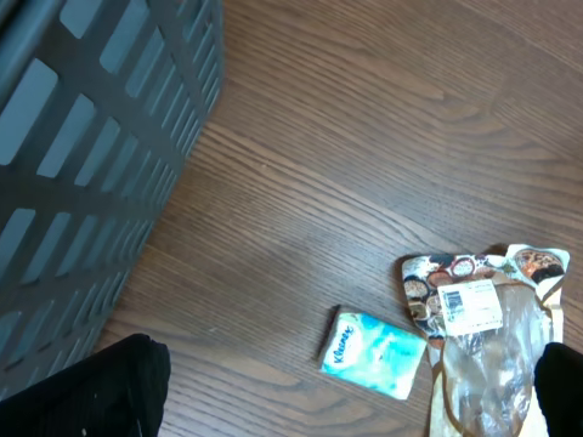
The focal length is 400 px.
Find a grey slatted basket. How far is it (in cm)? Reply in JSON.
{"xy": [91, 73], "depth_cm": 12.5}
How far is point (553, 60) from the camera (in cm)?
38.8
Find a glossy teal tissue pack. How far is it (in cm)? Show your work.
Position in the image: (372, 352)
Opposite edges: (329, 337), (416, 369)
Apparent size = √((416 - 329)² + (369 - 337)²) = 93 px
True size ≈ 7.5 cm
Distance = focal length × true size / apparent size = 400 × 7.5 / 93 = 32.3 cm
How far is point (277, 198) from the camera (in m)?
0.334
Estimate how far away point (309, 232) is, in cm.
33.6
